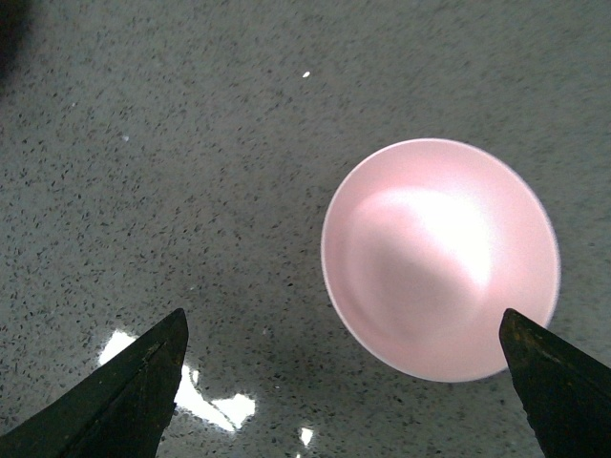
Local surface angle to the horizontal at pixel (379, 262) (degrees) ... 1 deg
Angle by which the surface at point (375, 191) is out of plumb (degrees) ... 21 deg
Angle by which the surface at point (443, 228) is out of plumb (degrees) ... 70 deg
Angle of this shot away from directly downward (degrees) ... 15 deg
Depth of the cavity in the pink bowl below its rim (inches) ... 1.8 inches
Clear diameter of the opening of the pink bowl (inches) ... 4.2 inches
